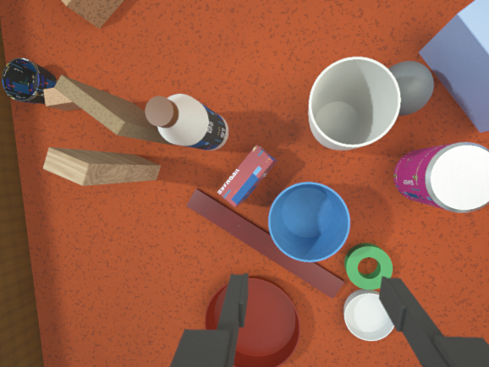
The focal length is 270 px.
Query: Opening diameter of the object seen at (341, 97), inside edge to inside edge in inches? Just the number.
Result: 3.2
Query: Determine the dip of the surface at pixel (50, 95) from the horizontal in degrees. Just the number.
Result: 0
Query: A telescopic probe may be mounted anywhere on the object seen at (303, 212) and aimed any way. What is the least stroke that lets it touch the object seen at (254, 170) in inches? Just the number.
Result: 1.4
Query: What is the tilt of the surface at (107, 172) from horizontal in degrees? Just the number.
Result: 90
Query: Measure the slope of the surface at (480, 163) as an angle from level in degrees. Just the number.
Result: 0
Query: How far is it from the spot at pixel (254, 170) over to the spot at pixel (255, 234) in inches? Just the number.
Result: 4.2
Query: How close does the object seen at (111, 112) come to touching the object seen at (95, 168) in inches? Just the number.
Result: 1.5
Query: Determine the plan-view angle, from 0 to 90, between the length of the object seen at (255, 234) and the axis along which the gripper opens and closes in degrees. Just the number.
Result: 30
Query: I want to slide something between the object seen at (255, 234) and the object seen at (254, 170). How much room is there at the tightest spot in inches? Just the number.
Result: 0.7
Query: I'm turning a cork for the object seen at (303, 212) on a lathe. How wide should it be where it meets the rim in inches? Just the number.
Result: 3.7
